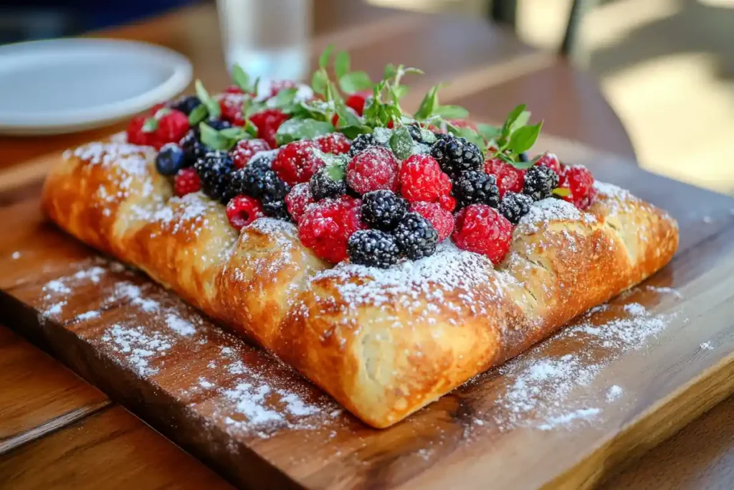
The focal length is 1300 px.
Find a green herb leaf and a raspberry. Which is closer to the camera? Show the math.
Green herb leaf: at (302, 130), depth ≈ 53.9 cm
Raspberry: at (330, 227), depth ≈ 48.4 cm
Depths: 48.4 < 53.9
Answer: raspberry
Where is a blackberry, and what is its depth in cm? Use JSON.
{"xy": [456, 155], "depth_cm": 50.0}
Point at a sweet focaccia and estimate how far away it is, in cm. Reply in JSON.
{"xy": [350, 252], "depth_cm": 47.9}
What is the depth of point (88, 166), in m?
0.580
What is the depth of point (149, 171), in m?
0.570
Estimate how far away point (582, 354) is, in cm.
48.6
